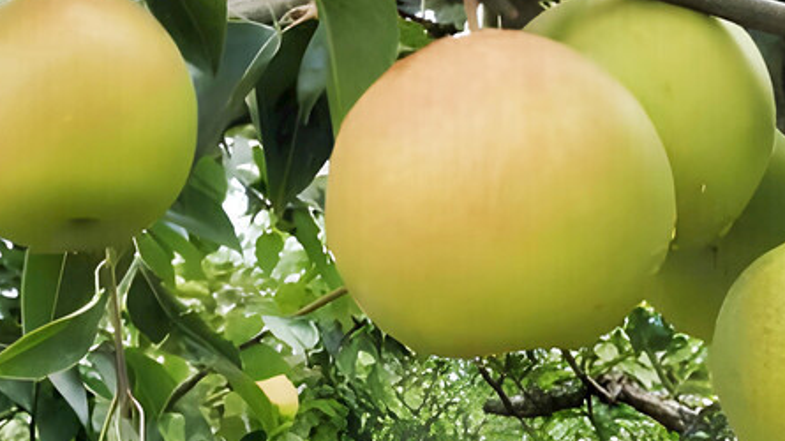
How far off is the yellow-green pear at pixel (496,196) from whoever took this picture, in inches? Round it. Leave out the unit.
15
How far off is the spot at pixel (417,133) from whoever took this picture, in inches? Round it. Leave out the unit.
15
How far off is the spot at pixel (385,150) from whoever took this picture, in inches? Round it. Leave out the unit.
15
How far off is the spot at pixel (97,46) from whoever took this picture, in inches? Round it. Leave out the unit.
17
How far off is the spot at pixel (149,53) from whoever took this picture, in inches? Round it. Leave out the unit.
17
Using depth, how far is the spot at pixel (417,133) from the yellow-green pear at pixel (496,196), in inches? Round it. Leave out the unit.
1
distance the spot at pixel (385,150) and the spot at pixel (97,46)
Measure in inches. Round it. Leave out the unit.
4
